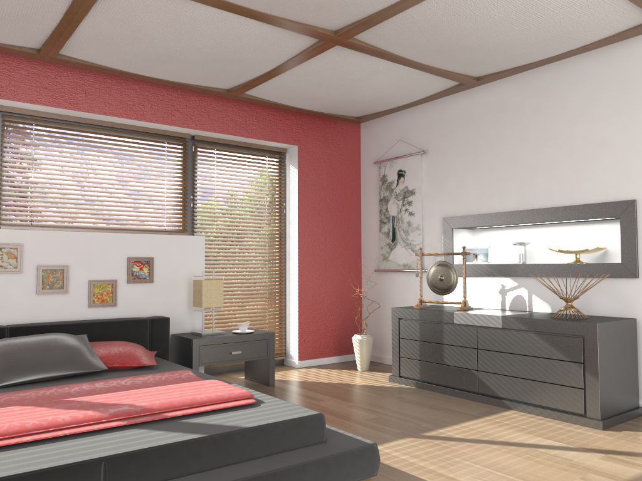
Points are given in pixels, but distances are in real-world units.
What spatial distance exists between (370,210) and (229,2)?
9.84 feet

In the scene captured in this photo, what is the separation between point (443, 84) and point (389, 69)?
0.62 metres

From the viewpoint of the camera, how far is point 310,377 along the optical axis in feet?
15.5

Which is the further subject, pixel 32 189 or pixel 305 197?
pixel 305 197

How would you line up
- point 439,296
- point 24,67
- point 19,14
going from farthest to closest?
point 439,296 > point 24,67 > point 19,14

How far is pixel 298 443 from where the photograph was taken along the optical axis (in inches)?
90.7

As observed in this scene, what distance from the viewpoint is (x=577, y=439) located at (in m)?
3.01

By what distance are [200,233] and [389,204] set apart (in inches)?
71.9

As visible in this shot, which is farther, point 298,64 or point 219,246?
point 219,246

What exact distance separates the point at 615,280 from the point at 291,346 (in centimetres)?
285

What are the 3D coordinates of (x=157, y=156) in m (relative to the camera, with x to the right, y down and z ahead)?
(-1.39, -0.72, 4.72)

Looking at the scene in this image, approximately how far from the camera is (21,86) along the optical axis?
12.8ft

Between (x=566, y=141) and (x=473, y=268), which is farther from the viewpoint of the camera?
(x=473, y=268)

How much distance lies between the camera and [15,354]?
3039 millimetres

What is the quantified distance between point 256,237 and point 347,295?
44.3 inches

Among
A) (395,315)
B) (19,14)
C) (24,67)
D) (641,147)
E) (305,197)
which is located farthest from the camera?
(305,197)

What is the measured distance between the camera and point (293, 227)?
533 cm

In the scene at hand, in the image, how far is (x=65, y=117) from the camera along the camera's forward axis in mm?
4211

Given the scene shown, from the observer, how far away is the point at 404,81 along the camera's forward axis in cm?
423

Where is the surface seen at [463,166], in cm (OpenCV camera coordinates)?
(121, -63, 473)

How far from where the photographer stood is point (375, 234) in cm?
558

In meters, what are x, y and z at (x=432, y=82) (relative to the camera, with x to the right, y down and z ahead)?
(0.86, -1.22, 4.30)

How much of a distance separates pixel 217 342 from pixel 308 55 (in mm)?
2152
